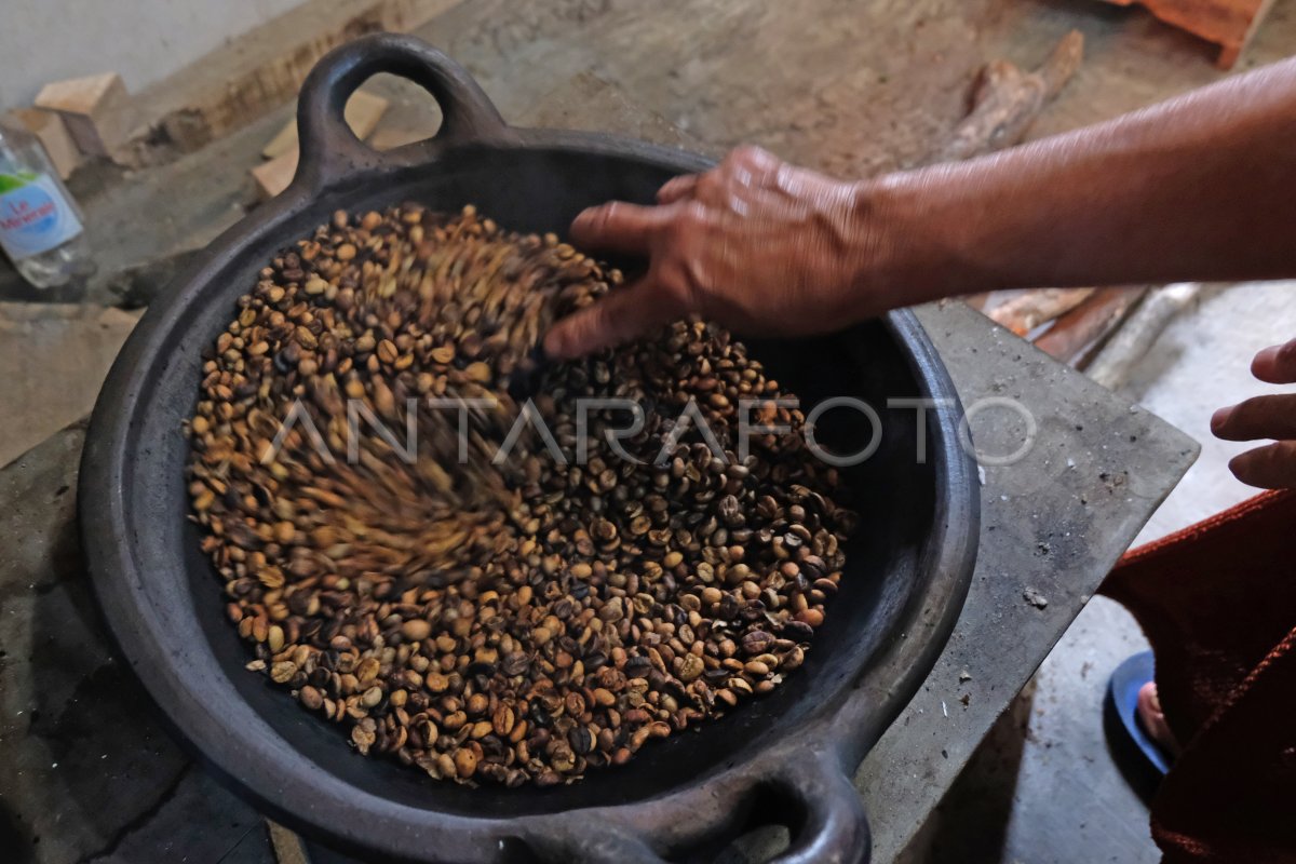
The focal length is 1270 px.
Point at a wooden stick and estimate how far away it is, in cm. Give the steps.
Location: (1012, 99)
Endpoints: (942, 161), (1083, 38)
Size in pixels = sqrt((1083 - 942)^2 + (161 - 38)^2) = 187 px
Actual size ≈ 16.1 cm
Distance = focal length * actual size / size in pixels = 1270 * 16.1 / 187 = 109.3 cm
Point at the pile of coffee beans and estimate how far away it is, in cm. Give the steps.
Location: (494, 505)
Endpoints: (203, 370), (810, 640)
Size in pixels = sqrt((810 - 203)^2 + (640 - 370)^2) = 664 px
Actual size ≈ 29.6 cm
Distance = focal length * actual size / size in pixels = 1270 * 29.6 / 664 = 56.6 cm
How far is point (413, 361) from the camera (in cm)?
59.0
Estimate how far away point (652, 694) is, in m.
0.536
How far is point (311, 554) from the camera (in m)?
0.547
